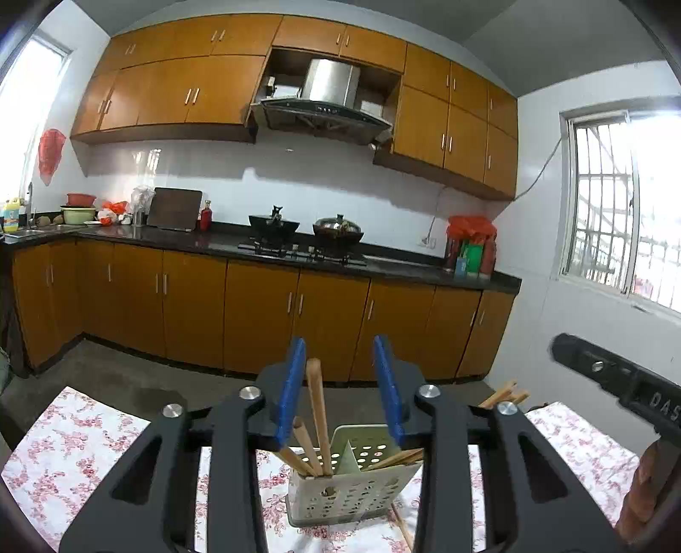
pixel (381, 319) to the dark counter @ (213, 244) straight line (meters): 1.04
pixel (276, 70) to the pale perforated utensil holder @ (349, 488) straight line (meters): 2.24
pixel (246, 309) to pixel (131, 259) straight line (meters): 0.76
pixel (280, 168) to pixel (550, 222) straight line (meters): 1.99
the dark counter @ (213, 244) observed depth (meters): 1.33
